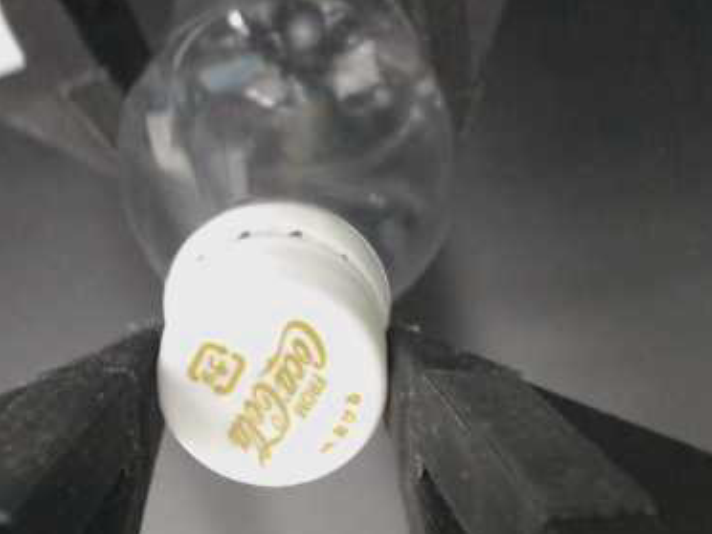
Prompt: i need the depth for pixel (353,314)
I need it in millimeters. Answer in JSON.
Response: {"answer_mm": 157}

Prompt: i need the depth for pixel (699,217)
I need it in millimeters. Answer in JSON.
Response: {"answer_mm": 358}

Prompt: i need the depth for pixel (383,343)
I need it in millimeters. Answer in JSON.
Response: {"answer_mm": 154}

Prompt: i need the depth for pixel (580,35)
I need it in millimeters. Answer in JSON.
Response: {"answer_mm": 337}

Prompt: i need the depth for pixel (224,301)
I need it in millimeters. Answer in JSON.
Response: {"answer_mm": 155}

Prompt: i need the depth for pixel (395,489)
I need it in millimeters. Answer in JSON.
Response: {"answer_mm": 391}

